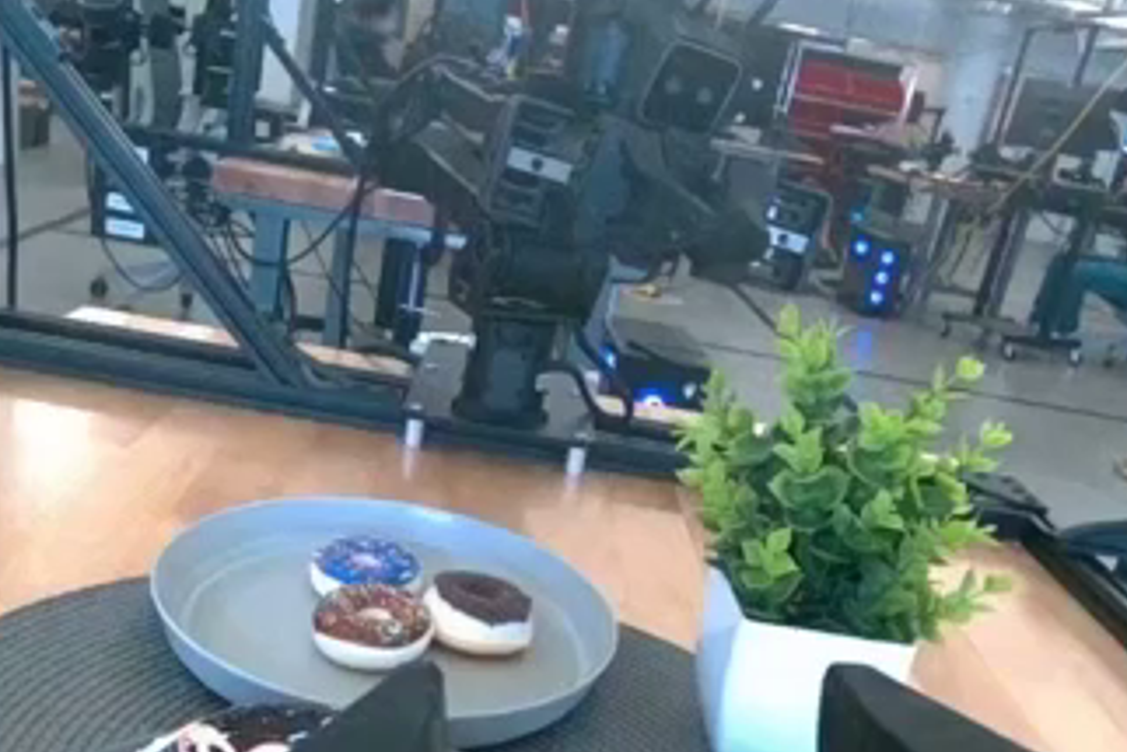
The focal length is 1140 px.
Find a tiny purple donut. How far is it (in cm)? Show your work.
Position in the image: (362, 561)
Edge pixels: (311, 568), (416, 560)
Span in pixels = sqrt((416 - 311)**2 + (568 - 560)**2) = 105 px
Real span ~ 4.6 cm
Depth = focal length * real span / span in pixels = 1140 * 4.6 / 105 = 49.9 cm
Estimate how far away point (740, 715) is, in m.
0.422
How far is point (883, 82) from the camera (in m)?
3.528
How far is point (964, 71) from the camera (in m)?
3.502
